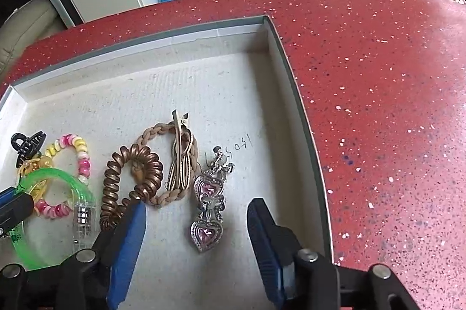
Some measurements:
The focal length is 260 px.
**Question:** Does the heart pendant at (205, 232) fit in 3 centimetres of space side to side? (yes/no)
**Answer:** Yes.

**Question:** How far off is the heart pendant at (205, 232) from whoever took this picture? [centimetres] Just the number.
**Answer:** 14

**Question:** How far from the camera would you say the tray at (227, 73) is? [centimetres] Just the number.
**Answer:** 21

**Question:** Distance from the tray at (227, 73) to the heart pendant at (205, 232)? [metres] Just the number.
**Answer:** 0.13

